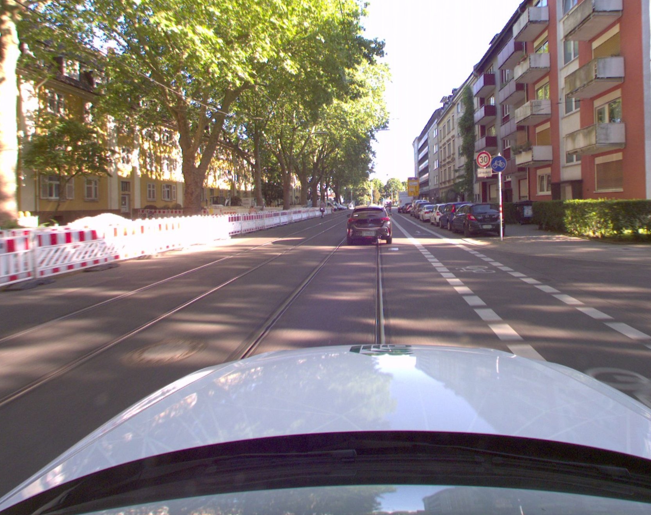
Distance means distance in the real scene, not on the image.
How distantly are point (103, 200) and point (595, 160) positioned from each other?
34825 mm

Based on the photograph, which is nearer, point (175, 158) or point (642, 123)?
point (642, 123)

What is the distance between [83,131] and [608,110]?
1169 inches

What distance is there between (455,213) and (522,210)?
18.6ft

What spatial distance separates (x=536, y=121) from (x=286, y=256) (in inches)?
755

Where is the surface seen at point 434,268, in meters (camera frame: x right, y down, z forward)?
(2.50, 0.24, 8.42)

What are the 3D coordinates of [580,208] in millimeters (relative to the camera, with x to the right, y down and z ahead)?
(9479, -1708, 12757)

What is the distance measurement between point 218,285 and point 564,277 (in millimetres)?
6710

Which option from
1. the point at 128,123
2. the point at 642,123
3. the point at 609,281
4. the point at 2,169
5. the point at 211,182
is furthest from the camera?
the point at 211,182

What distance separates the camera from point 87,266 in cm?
1025

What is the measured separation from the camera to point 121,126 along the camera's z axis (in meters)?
34.2

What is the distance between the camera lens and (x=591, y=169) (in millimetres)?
16364

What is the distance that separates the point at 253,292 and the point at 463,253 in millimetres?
6382

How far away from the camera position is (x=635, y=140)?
13.2 m

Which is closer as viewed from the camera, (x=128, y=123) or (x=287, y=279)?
(x=287, y=279)

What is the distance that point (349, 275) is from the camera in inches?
322

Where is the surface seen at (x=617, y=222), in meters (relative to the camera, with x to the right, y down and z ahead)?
(9.32, -1.03, 10.88)

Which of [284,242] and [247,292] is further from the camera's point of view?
[284,242]

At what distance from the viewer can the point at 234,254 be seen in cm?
1230

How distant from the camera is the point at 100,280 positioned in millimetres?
8766

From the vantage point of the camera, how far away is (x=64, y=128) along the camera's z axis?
24.8 meters

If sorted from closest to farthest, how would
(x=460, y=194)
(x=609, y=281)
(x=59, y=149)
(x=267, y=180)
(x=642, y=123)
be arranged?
1. (x=609, y=281)
2. (x=642, y=123)
3. (x=59, y=149)
4. (x=460, y=194)
5. (x=267, y=180)

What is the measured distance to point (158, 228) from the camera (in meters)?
13.3
